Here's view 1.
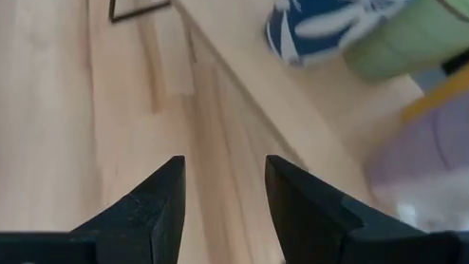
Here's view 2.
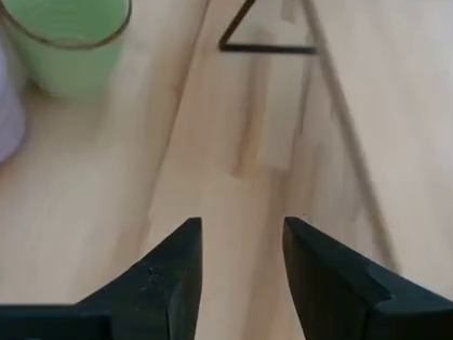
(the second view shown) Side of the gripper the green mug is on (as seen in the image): left
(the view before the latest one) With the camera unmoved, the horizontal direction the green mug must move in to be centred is left.
